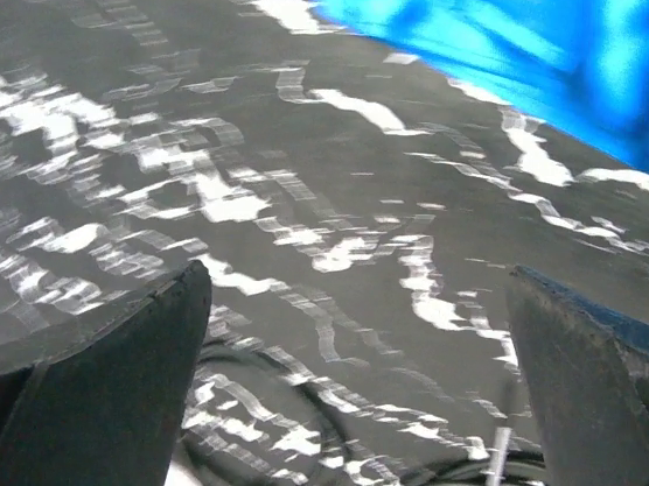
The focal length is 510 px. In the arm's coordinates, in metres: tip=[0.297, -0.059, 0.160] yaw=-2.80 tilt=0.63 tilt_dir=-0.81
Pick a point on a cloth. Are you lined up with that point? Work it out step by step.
Cloth: pixel (557, 14)
Going straight down, the gripper lands at: (434, 166)
Offset right in the image ≈ 0.056 m
Offset up in the image ≈ 0.078 m
Image right, in the arm's axes = (cos(yaw), sin(yaw)) = (cos(-2.80), sin(-2.80)) = (-0.942, -0.335)
Image up, in the arm's axes = (-sin(yaw), cos(yaw)) = (0.335, -0.942)
Move = offset right * image right + offset up * image up = 0.056 * (-0.942, -0.335) + 0.078 * (0.335, -0.942) = (-0.027, -0.092) m
Goal = tip + move = (0.297, -0.059) + (-0.027, -0.092) = (0.270, -0.151) m
Distance to move = sqrt((-0.027)^2 + (-0.092)^2) = 0.096 m
Lined up (within 0.02 m)? 0.096 >= 0.02, so no
